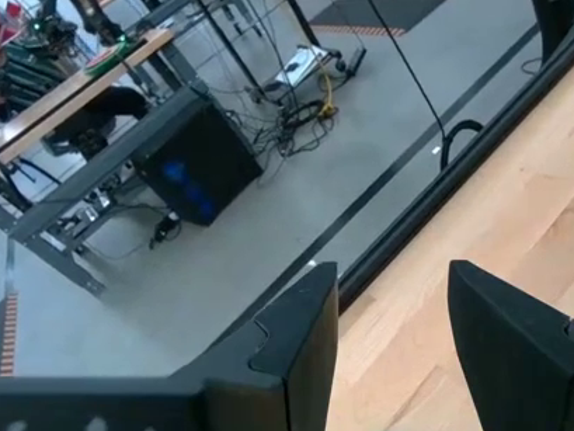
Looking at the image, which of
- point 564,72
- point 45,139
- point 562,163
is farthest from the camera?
point 45,139

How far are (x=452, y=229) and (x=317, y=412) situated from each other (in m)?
0.398

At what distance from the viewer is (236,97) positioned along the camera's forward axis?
352.9 cm

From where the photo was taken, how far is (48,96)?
8.820 ft

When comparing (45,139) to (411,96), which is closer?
(411,96)

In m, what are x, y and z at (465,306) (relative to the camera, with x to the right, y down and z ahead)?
(0.036, 0.019, 0.089)

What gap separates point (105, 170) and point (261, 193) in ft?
2.890

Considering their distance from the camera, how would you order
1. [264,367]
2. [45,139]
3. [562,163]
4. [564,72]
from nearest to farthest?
[264,367] < [562,163] < [564,72] < [45,139]

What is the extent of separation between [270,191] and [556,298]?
2.438m

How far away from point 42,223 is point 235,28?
2015mm

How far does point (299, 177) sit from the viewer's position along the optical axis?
2.672m

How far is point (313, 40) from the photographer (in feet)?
11.361

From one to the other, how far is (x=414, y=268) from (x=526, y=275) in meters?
0.108

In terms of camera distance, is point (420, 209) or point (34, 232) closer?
point (420, 209)

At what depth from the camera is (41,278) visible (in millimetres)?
3613

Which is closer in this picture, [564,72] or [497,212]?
[497,212]

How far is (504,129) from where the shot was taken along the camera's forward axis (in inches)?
19.53

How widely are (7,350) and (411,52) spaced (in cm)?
324.1

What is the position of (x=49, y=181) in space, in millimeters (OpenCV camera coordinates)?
(-1589, -231, 3301)

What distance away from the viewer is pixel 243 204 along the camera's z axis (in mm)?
2808

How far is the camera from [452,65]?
8.627 feet

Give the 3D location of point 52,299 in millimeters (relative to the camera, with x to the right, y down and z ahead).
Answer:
(-1550, 562, 3271)

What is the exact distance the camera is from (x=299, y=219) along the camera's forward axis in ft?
7.814
